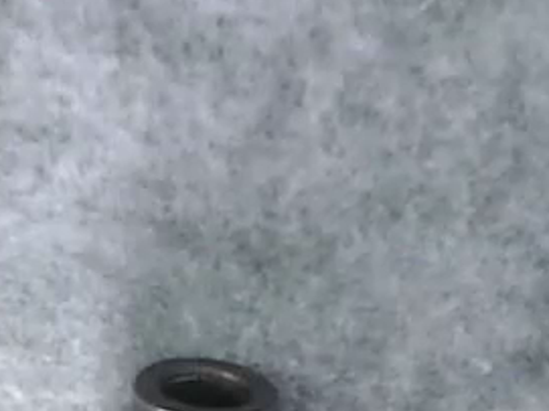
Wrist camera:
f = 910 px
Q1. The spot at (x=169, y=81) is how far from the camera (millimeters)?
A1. 112mm

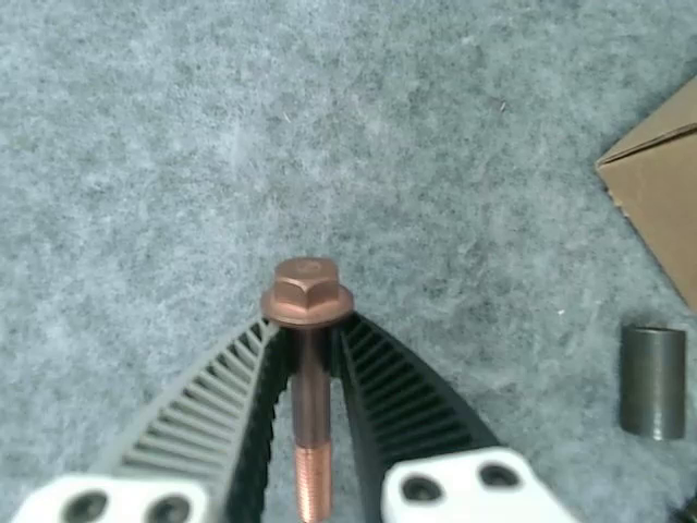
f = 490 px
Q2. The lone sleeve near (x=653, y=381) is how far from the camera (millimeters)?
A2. 159mm

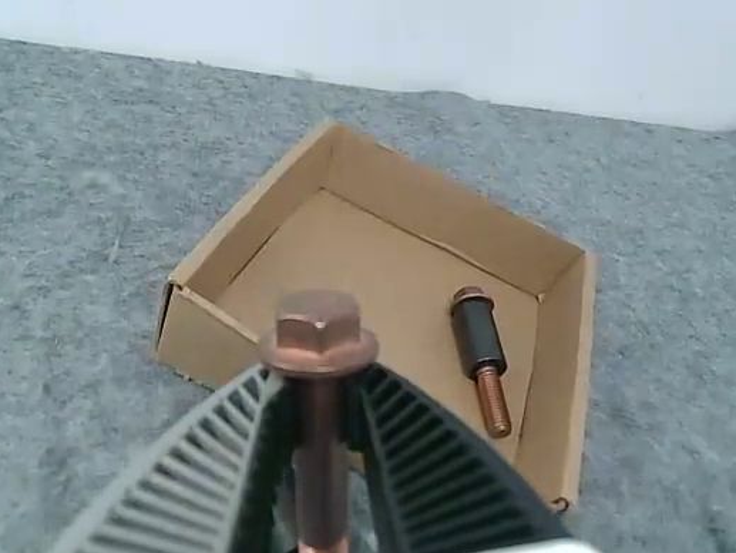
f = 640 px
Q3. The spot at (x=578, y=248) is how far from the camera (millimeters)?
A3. 332mm

